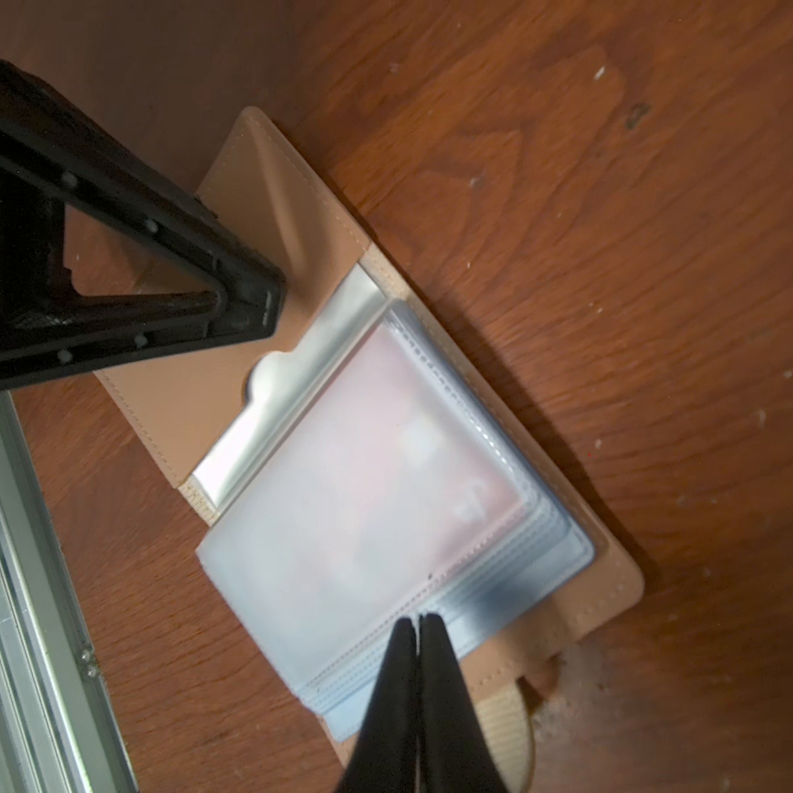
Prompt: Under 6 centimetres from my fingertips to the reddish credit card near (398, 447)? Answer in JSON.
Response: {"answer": true}

